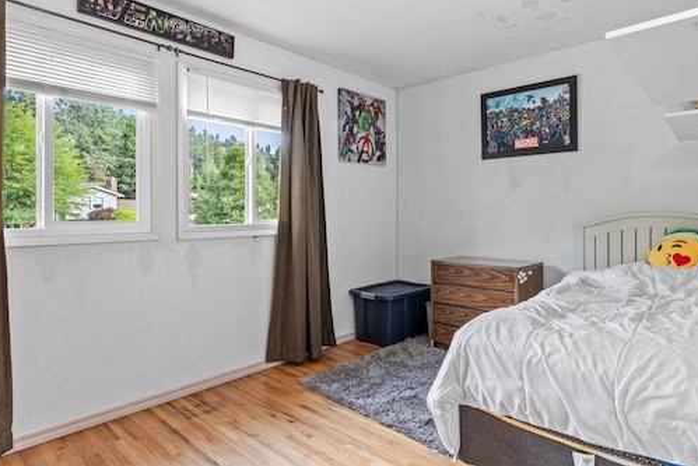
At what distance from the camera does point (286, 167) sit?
3252 mm

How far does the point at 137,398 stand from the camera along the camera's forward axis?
2596 millimetres

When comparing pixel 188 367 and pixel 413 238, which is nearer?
pixel 188 367

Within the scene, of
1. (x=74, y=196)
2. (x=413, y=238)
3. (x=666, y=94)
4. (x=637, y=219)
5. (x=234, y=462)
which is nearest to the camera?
(x=666, y=94)

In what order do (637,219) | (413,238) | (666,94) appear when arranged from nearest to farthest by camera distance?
(666,94), (637,219), (413,238)

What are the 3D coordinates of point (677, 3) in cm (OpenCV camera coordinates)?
(197, -137, 261)

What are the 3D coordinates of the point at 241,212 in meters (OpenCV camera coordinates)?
(-0.77, -0.15, 3.20)

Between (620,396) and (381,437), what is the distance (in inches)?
49.3

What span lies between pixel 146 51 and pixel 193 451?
7.12 feet

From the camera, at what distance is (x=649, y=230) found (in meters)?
2.98

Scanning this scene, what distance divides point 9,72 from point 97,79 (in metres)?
0.39

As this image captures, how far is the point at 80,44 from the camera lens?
234 centimetres

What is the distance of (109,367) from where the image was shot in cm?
248

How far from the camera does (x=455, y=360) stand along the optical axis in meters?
1.70

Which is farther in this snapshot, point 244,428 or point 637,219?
point 637,219

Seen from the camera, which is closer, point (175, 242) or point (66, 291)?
point (66, 291)

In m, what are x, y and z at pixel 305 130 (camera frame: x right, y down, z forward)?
(-0.33, -0.77, 3.37)

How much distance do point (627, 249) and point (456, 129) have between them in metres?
1.71

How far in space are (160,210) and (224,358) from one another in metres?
1.08

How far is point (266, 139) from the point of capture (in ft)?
10.9

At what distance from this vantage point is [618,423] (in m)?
1.28

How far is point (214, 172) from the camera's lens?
3025 millimetres

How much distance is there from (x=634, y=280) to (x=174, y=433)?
264 cm
